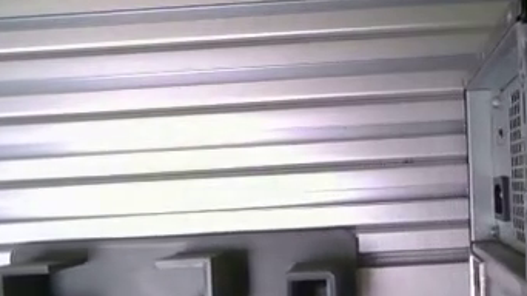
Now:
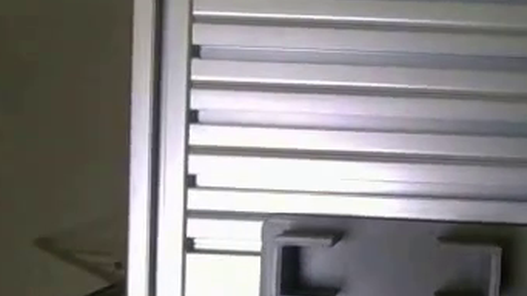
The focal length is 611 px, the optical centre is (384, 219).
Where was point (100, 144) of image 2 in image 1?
hidden
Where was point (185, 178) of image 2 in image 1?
out of view
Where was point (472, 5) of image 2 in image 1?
[187, 20]
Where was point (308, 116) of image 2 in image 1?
[45, 145]
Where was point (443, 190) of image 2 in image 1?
[179, 205]
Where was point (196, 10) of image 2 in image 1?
out of view
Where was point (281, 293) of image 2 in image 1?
out of view
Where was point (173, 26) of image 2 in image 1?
out of view
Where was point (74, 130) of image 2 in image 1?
out of view
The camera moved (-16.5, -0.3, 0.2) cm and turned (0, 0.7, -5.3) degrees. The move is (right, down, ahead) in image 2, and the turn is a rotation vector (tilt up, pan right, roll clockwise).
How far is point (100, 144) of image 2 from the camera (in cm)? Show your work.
In image 1: hidden, so can't triangulate
Depth by eye ≈ 116.4 cm
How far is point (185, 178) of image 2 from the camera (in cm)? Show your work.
In image 1: out of view, so can't triangulate
Depth by eye ≈ 38.0 cm
